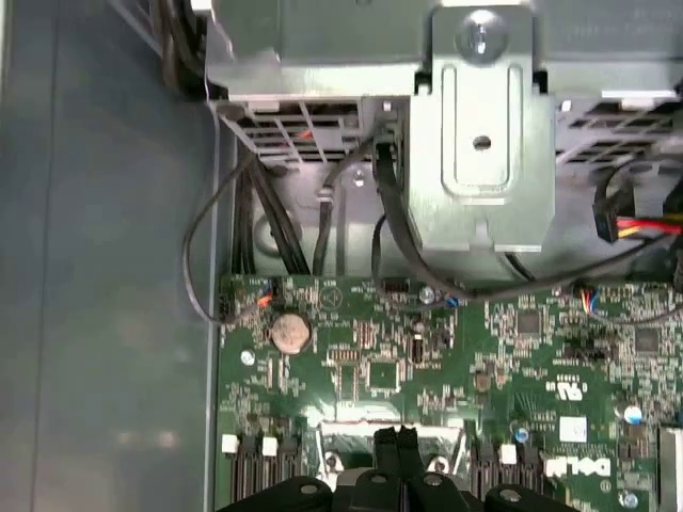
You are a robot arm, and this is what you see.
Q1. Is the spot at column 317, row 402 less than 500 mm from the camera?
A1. yep

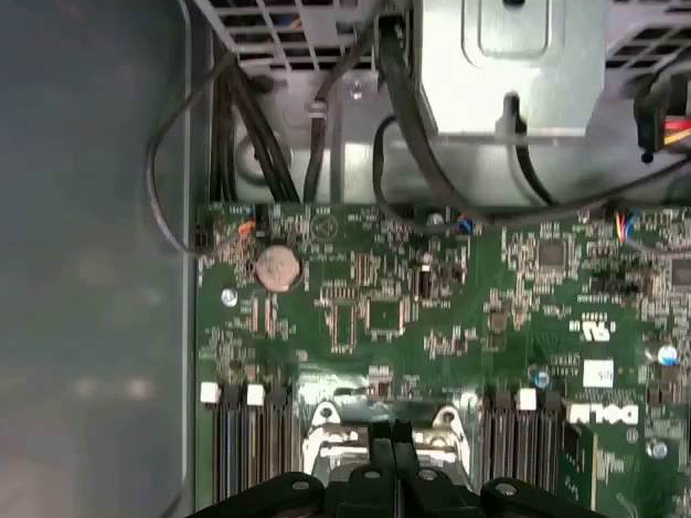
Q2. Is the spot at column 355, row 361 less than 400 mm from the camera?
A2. yep

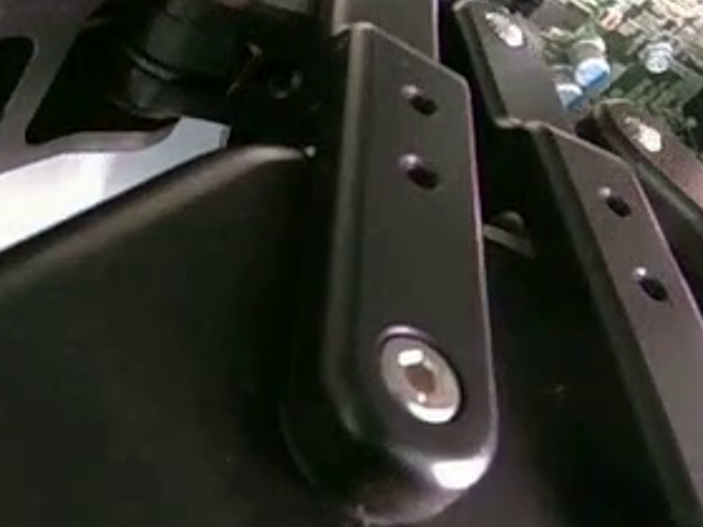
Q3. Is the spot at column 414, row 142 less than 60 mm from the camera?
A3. nope

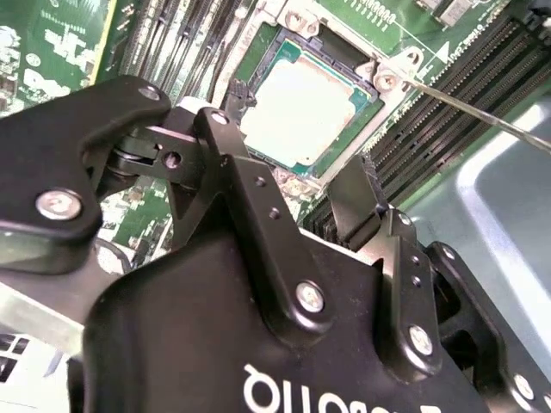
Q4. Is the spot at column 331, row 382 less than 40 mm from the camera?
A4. nope

